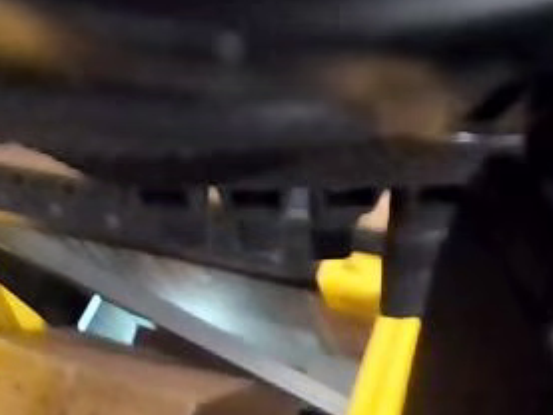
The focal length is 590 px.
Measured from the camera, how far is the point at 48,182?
46.6 centimetres

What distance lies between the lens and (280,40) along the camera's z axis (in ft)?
0.165

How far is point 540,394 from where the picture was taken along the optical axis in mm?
50

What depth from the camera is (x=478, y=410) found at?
0.190ft

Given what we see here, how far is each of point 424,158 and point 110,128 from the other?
3.3 centimetres

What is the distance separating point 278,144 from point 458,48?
0.068 feet

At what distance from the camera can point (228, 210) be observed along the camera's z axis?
0.107m

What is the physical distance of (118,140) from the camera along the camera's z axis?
0.207 ft

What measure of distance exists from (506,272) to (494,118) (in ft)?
0.049

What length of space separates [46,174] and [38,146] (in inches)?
16.95

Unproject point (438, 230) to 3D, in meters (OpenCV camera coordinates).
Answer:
(0.028, 0.004, 0.103)

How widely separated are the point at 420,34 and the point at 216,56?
0.054ft

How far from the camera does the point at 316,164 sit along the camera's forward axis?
0.226ft

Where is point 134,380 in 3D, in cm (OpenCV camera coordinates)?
(-13.2, 16.2, 53.9)

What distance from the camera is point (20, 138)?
6.5 centimetres

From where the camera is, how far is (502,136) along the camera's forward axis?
61 mm

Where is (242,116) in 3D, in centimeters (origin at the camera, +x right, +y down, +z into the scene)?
(-0.3, -0.8, 5.8)
